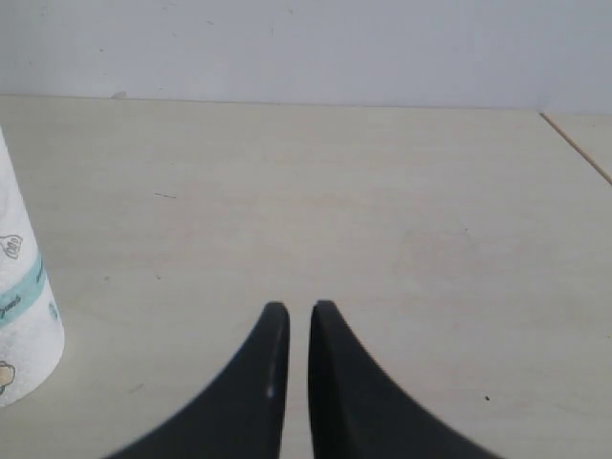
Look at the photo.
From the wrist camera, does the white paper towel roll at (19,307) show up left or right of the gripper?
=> left
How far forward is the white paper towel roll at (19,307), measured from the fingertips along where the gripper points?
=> 12.9 cm
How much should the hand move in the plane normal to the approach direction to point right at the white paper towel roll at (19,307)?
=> 15.6 cm to the left, 7.0 cm down
